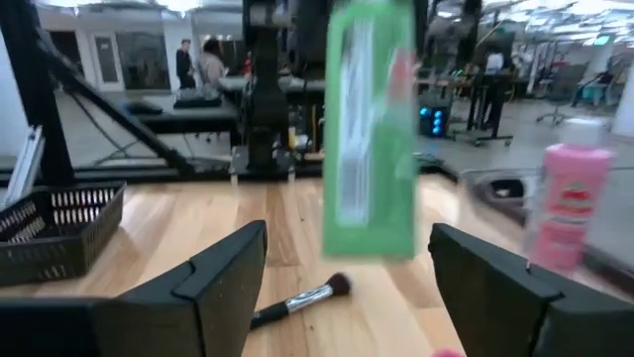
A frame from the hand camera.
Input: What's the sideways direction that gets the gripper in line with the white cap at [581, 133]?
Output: Right.
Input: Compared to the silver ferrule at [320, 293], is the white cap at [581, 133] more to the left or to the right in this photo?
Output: Right.
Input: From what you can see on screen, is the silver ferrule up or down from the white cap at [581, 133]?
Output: Down.
